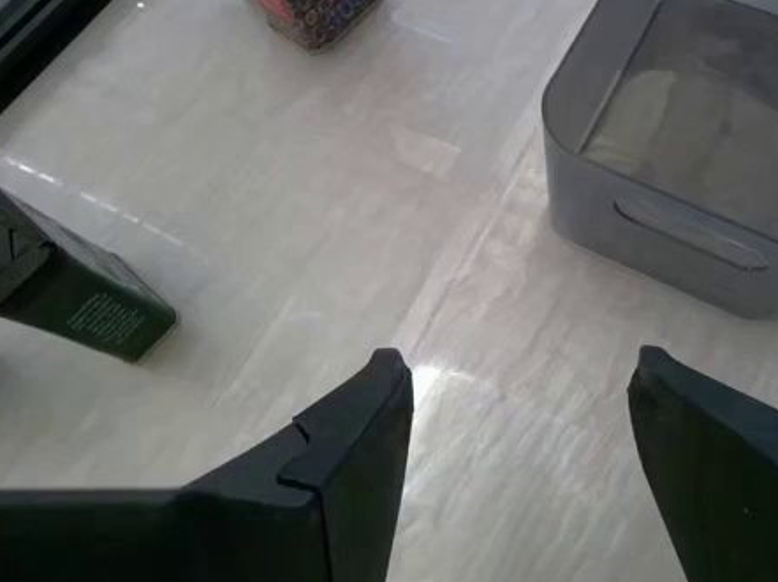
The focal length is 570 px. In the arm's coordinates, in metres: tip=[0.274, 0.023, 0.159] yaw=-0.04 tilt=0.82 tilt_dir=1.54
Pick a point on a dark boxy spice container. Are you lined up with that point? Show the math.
Dark boxy spice container: at (50, 275)
Where the gripper would land if lowered vertically: (496, 481)
Error right in the image ≈ -0.159 m
Error up in the image ≈ 0.059 m
Image right, in the arm's axes = (cos(yaw), sin(yaw)) = (cos(-0.04), sin(-0.04)) = (0.999, -0.040)
Image up, in the arm's axes = (-sin(yaw), cos(yaw)) = (0.040, 0.999)
Move = error right × image right + error up × image up = -0.159 × (0.999, -0.040) + 0.059 × (0.040, 0.999) = (-0.156, 0.065) m
Target = tip + move = (0.274, 0.023) + (-0.156, 0.065) = (0.118, 0.088) m
Distance to move = √((-0.156)² + 0.065²) = 0.169 m
Lined up (within 0.02 m)? 0.169 ≥ 0.02, so no
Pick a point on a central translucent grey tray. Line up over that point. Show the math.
Central translucent grey tray: at (717, 134)
Where the gripper would land if lowered vertically: (496, 481)
Error right in the image ≈ 0.116 m
Error up in the image ≈ 0.166 m
Image right, in the arm's axes = (cos(yaw), sin(yaw)) = (cos(-0.04), sin(-0.04)) = (0.999, -0.040)
Image up, in the arm's axes = (-sin(yaw), cos(yaw)) = (0.040, 0.999)
Move = error right × image right + error up × image up = 0.116 × (0.999, -0.040) + 0.166 × (0.040, 0.999) = (0.123, 0.161) m
Target = tip + move = (0.274, 0.023) + (0.123, 0.161) = (0.397, 0.184) m
Distance to move = √(0.123² + 0.161²) = 0.203 m
Lined up already (within 0.02 m)? 0.203 ≥ 0.02, so no
